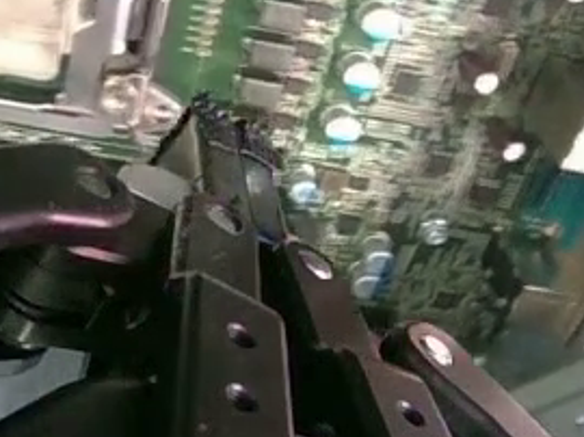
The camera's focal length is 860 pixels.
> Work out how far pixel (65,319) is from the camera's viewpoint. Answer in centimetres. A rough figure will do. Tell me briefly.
The depth of pixel (65,319) is 11 centimetres.
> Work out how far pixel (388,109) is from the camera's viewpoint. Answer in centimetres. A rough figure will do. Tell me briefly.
The depth of pixel (388,109) is 23 centimetres.
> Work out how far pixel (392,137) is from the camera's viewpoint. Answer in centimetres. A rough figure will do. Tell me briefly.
The depth of pixel (392,137) is 23 centimetres.
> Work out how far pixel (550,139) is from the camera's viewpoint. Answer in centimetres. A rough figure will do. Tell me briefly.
The depth of pixel (550,139) is 22 centimetres.
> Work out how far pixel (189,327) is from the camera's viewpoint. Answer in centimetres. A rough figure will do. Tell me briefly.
The depth of pixel (189,327) is 9 centimetres.
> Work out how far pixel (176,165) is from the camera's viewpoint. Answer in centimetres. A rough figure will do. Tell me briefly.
The depth of pixel (176,165) is 15 centimetres.
